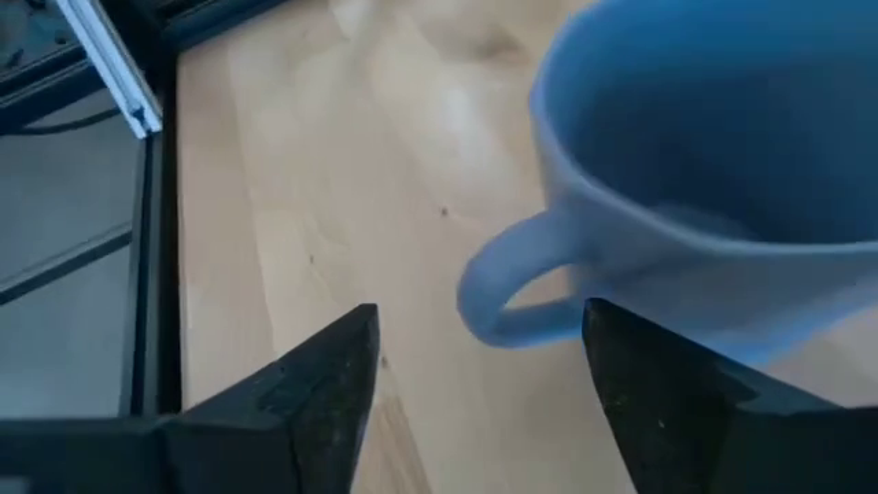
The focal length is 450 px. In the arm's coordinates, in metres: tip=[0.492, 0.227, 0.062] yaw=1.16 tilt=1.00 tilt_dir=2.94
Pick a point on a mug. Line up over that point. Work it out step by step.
Mug: pixel (711, 179)
Going straight down, the gripper lands at: (482, 324)
Gap right in the image ≈ 0.079 m
Gap up in the image ≈ 0.067 m
Image right, in the arm's axes = (cos(yaw), sin(yaw)) = (cos(1.16), sin(1.16)) = (0.399, 0.917)
Image up, in the arm's axes = (-sin(yaw), cos(yaw)) = (-0.917, 0.399)
Move = gap right * image right + gap up * image up = 0.079 * (0.399, 0.917) + 0.067 * (-0.917, 0.399) = (-0.030, 0.099) m
New position = tip + move = (0.492, 0.227) + (-0.030, 0.099) = (0.462, 0.326) m
Length of the move = sqrt((-0.030)^2 + 0.099^2) = 0.103 m
Lined up before moving (within 0.02 m)? 0.103 >= 0.02, so no
